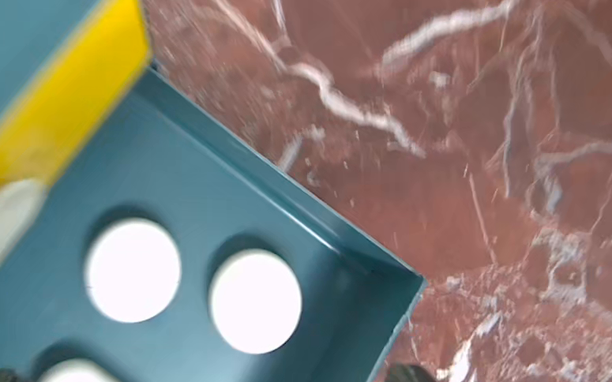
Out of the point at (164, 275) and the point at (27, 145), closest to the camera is the point at (27, 145).
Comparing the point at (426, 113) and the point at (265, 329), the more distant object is the point at (426, 113).
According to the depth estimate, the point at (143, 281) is 28 cm from the camera.
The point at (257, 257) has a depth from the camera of 30 cm.
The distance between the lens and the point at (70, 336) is 29 cm.
